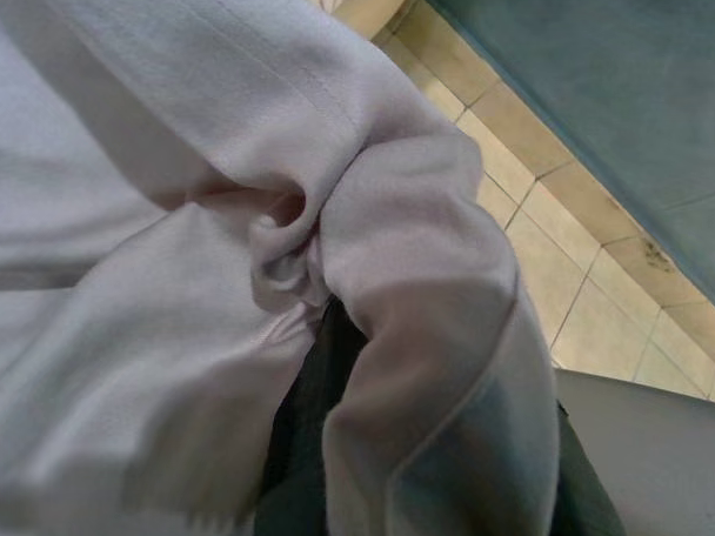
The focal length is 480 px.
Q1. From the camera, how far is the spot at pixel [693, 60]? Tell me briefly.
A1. About 599 mm.

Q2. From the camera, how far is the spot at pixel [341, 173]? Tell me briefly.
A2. About 81 mm.

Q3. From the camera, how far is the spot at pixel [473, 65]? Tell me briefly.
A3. About 811 mm.

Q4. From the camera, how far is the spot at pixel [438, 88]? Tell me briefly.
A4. About 859 mm.

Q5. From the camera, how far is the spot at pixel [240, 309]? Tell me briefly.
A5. About 97 mm.

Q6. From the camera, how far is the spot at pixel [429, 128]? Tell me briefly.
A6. About 89 mm.

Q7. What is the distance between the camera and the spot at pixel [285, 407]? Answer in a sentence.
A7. Its depth is about 69 mm.

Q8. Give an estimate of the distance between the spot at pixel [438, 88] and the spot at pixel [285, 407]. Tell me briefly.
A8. About 876 mm, straight-line.

